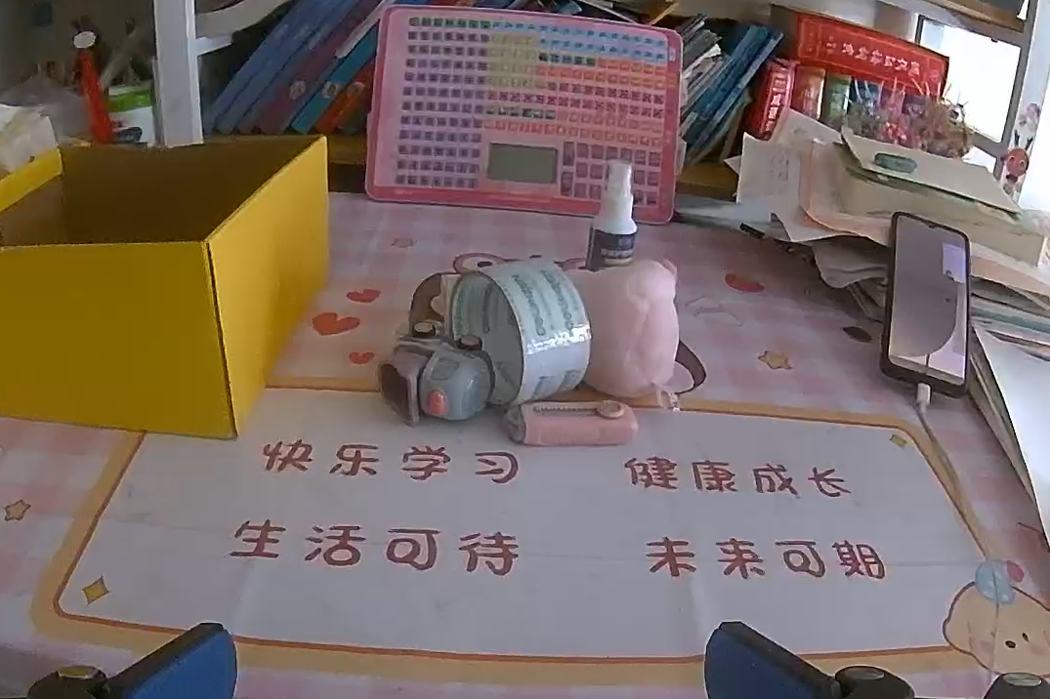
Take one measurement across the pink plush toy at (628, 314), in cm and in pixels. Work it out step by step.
Actual span ≈ 7.7 cm
Opposite edges: (621, 266), (640, 395)
Span in the image = √((640 - 621)² + (395 - 266)²) = 130 px
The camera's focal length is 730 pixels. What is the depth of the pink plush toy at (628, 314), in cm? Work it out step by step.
Distance from the camera = focal length · actual span / span in the image = 730 · 7.7 / 130 = 43.2 cm
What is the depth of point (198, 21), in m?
0.65
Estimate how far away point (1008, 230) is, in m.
0.50
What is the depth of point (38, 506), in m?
0.34
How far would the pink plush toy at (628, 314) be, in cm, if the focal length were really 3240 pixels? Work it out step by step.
Distance from the camera = focal length · actual span / span in the image = 3240 · 7.7 / 130 = 191.9 cm
